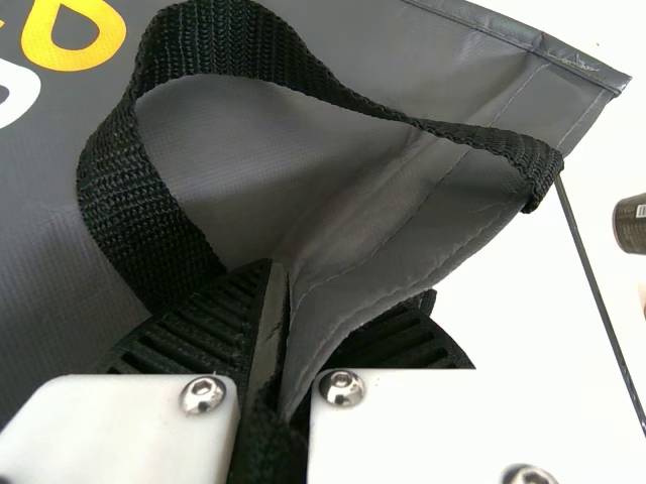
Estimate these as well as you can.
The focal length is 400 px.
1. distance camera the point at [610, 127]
Around 59.1 cm.
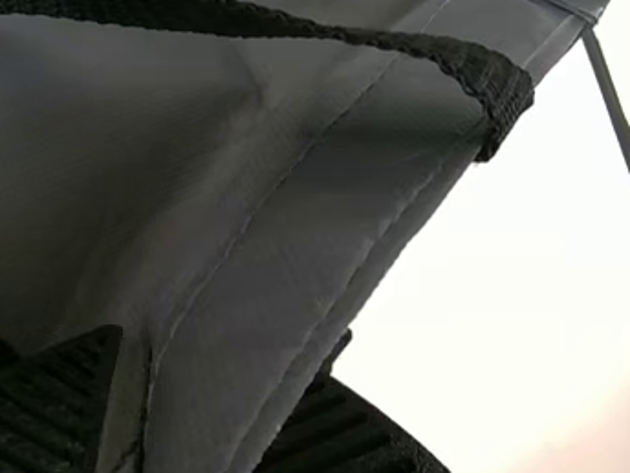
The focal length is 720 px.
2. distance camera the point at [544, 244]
Around 47.3 cm.
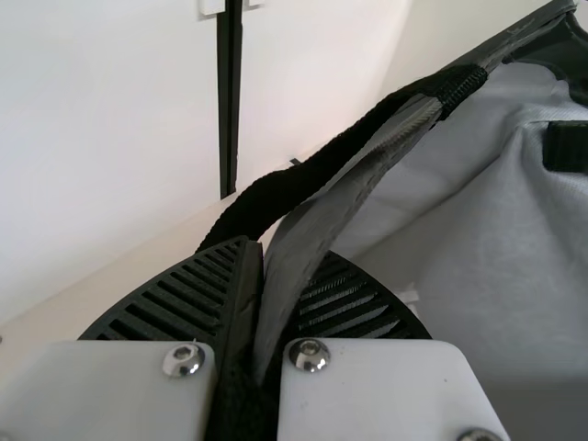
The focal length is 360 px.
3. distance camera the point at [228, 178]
Around 69.9 cm.
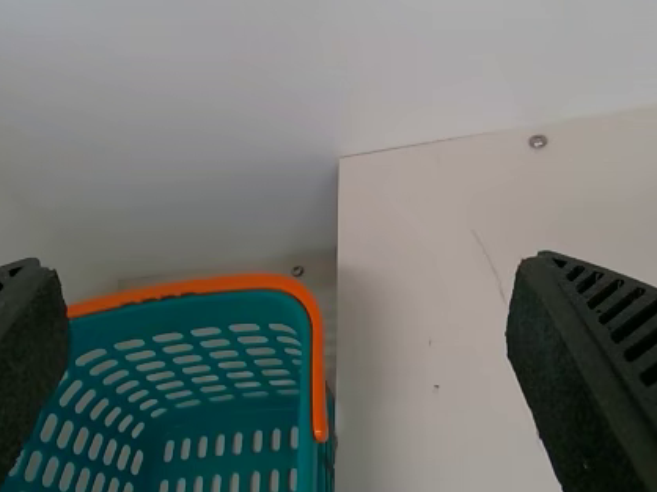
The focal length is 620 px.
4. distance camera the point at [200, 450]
Around 59.3 cm.
